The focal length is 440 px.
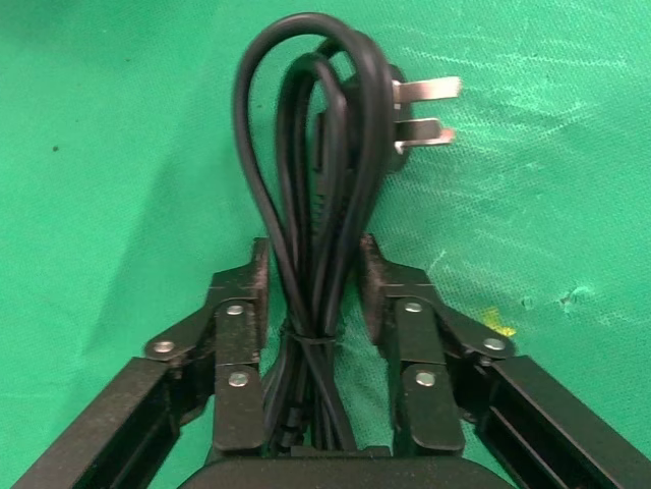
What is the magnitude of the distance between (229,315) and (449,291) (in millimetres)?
82

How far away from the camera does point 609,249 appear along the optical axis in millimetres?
155

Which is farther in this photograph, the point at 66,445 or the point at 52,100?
the point at 52,100

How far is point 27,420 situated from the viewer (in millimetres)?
178

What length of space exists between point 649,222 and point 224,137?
0.149 m

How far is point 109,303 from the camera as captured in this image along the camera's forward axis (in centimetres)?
17.4

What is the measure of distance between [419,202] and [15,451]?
19.9cm

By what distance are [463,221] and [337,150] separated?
5.6cm

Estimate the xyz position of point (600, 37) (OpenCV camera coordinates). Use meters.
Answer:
(0.091, -0.069, 0.156)

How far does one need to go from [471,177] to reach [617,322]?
67mm

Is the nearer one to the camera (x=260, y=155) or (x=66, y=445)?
(x=66, y=445)

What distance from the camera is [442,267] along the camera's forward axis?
161 mm

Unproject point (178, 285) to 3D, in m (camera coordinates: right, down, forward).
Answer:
(-0.058, 0.016, 0.170)

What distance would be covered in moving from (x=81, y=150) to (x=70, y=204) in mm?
23

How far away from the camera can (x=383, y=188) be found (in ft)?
0.538

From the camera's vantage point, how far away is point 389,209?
0.164m

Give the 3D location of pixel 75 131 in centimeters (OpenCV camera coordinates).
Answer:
(-10.3, -4.7, 17.4)

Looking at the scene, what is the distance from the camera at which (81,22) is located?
0.174 m

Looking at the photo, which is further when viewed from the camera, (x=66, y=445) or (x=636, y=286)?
(x=636, y=286)

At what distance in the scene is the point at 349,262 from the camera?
5.73 inches

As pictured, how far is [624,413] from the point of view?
0.502ft
